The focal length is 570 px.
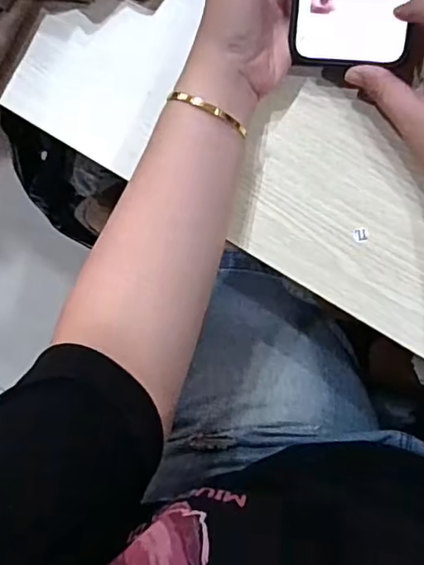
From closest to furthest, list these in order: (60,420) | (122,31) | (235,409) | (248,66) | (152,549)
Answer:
(152,549)
(60,420)
(248,66)
(122,31)
(235,409)

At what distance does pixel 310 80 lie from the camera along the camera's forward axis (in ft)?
1.324

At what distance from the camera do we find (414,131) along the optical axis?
35.3 centimetres

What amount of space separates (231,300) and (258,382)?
8.2 cm

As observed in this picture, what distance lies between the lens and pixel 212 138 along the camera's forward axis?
0.366 meters

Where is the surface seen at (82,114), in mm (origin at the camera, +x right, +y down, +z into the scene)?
(-97, -127, 428)

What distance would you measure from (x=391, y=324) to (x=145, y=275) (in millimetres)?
179

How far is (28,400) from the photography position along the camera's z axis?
0.324 meters

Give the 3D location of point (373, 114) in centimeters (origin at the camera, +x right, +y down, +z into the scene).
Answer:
(11.6, -12.1, 39.5)

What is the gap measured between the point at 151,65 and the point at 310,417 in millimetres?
314

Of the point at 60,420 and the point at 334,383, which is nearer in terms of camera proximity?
the point at 60,420

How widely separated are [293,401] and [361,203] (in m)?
0.188

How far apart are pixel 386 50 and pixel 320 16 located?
4.9 cm

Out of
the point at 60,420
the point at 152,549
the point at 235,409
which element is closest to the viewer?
the point at 152,549

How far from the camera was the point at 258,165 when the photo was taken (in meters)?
0.410

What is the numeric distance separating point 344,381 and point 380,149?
0.737 feet

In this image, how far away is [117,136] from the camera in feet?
1.389

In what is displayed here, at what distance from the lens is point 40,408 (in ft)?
1.075

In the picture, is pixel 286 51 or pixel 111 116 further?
pixel 111 116

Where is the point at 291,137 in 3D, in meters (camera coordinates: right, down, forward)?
(0.058, -0.106, 0.407)

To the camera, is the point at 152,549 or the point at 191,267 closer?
the point at 152,549

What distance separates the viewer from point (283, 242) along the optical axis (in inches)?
16.04

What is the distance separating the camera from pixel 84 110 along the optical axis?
0.428 m
